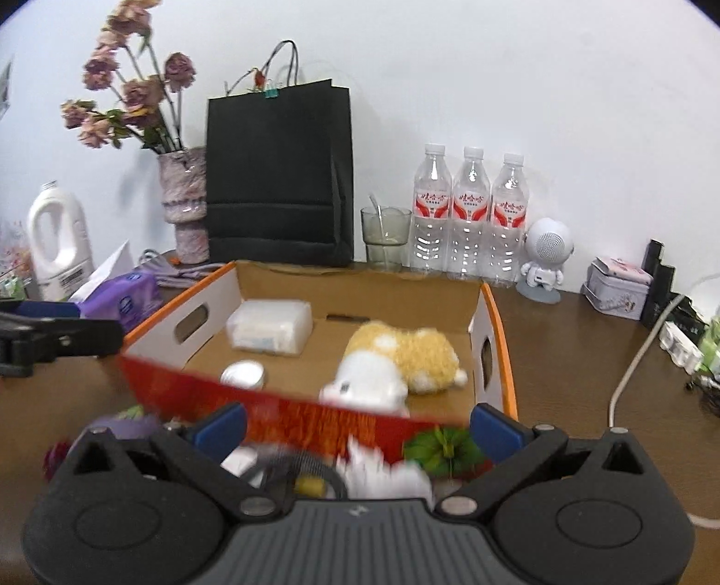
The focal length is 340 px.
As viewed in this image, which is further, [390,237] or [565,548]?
[390,237]

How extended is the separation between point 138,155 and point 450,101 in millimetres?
782

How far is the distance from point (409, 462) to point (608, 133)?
0.598m

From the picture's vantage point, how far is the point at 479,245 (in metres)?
0.547

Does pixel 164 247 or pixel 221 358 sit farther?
pixel 164 247

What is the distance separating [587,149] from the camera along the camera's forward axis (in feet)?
1.496

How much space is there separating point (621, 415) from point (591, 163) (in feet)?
1.381

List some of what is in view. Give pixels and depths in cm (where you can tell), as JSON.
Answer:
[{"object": "small white round lid", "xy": [243, 375], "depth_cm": 31.3}, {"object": "open cardboard box", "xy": [359, 285], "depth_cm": 42.1}, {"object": "yellow-and-white plush toy", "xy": [396, 363], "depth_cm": 27.9}, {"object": "tin", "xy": [620, 287], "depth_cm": 45.3}, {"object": "clear plastic container", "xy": [269, 333]}]

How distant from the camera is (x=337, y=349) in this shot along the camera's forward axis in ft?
1.264

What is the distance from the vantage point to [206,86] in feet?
1.979

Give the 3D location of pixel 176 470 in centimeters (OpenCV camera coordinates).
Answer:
(-4.3, 4.0, 6.4)

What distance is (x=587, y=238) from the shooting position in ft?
1.693

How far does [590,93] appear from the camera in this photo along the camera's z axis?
1.348 ft

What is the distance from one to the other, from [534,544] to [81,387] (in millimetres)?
453

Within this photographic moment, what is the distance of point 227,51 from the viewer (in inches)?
21.96

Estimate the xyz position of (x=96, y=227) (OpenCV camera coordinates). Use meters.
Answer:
(-0.873, -0.238, 0.882)

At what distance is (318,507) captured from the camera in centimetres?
5.2

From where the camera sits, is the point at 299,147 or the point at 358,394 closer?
the point at 358,394
